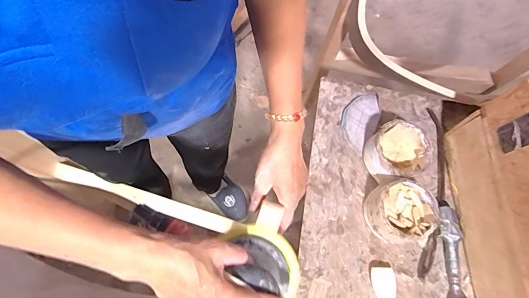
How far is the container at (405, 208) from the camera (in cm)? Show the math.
Opposite edges: (363, 211), (438, 211)
Real size ≈ 10.9 cm
Apparent size = 438 - 363 = 75 px
Focal length ≈ 330 px
Depth = focal length * real size / apparent size = 330 * 10.9 / 75 = 48.0 cm
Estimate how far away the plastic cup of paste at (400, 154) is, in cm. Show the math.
Opposite edges: (362, 152), (429, 152)
Real size ≈ 10.4 cm
Apparent size = 429 - 362 = 67 px
Depth = focal length * real size / apparent size = 330 * 10.4 / 67 = 51.2 cm
